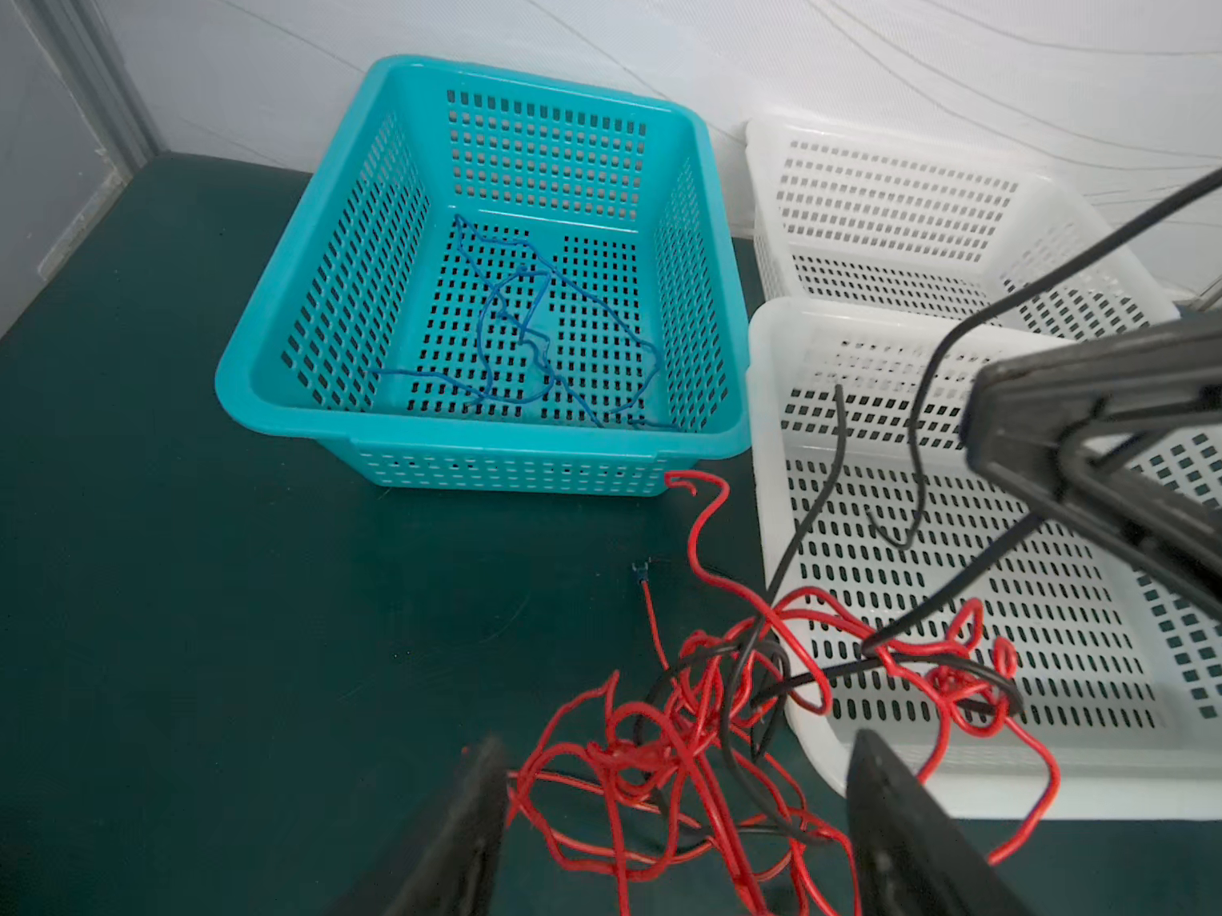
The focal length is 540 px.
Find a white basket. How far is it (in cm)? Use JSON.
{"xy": [1182, 728], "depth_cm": 34.6}
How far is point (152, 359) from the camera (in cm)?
36.0
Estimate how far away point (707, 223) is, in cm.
39.1
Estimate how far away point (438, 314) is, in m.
0.425
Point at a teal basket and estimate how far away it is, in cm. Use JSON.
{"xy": [494, 328], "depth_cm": 43.1}
